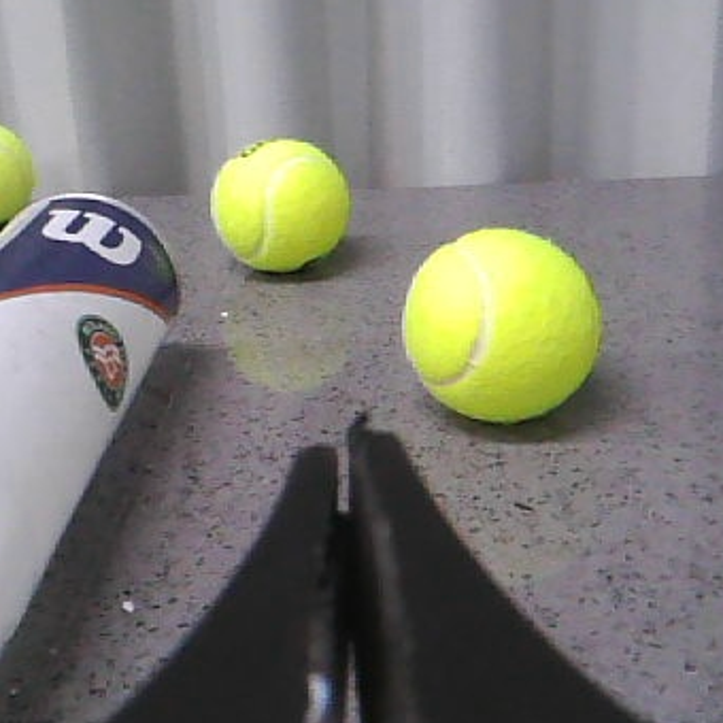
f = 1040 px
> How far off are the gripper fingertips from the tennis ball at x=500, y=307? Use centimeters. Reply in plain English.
The tennis ball at x=500, y=307 is located 22.4 centimeters from the end effector's fingertips.
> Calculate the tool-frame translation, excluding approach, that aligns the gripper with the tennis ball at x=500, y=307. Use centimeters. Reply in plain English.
To line the gripper up with the tennis ball at x=500, y=307 in its own frame, it should move 5.0 centimeters right and 6.9 centimeters down.
